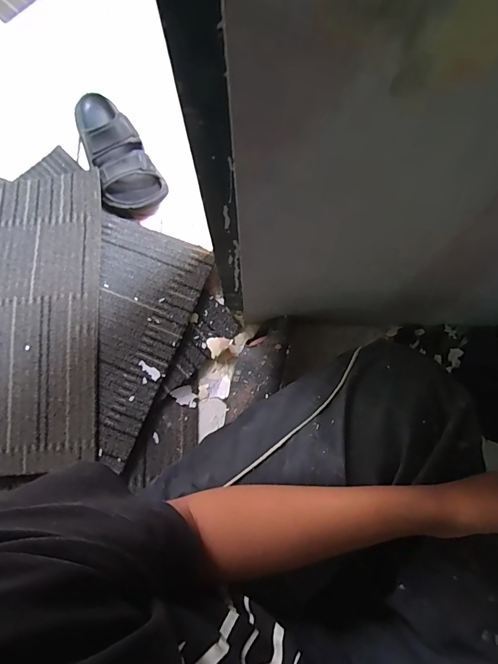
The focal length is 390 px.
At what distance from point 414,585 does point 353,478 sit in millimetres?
134

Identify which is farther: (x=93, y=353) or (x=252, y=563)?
(x=93, y=353)

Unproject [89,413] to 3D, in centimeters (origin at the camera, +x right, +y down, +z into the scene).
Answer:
(-24.4, 12.4, 60.1)

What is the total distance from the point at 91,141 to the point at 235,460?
1.937ft

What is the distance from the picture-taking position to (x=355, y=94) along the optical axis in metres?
0.188

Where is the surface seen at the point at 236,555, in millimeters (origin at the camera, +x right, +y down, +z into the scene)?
(-12, 215, 377)

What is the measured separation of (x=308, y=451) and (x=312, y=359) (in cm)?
20.3

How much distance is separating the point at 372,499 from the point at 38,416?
49.2 cm

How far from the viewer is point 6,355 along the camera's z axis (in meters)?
0.613

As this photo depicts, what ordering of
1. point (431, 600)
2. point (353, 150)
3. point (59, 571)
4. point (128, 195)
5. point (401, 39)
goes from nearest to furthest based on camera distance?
point (401, 39)
point (59, 571)
point (353, 150)
point (431, 600)
point (128, 195)

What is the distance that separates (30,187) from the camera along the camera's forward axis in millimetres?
690

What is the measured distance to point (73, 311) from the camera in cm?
62.7

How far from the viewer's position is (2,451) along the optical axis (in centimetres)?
59.0

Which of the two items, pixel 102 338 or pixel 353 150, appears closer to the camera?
pixel 353 150

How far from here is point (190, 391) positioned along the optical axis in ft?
2.092

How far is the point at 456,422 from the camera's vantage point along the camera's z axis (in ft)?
1.314

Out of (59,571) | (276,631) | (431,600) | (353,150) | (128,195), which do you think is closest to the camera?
(59,571)

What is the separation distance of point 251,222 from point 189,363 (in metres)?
0.369

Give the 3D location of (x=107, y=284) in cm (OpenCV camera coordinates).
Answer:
(-23.0, -7.7, 64.1)

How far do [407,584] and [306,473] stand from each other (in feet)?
0.527

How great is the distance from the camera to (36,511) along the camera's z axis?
235 millimetres

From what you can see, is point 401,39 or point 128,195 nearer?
point 401,39

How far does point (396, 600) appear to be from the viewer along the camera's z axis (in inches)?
16.79
